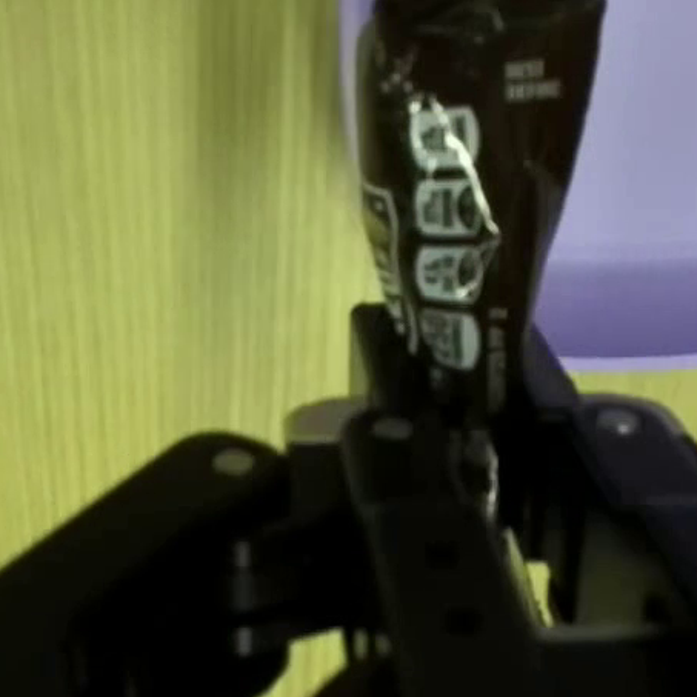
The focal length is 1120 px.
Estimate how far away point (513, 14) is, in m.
0.127
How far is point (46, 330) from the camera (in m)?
0.296
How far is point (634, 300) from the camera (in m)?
0.290
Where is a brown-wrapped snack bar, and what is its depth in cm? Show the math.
Pixel: (477, 45)
Endpoints: (359, 125), (571, 172)
Apparent size = √((571 - 359)² + (172 - 125)²) = 217 px
Physical size ≈ 2.6 cm
Depth = focal length × physical size / apparent size = 1120 × 2.6 / 217 = 13.4 cm
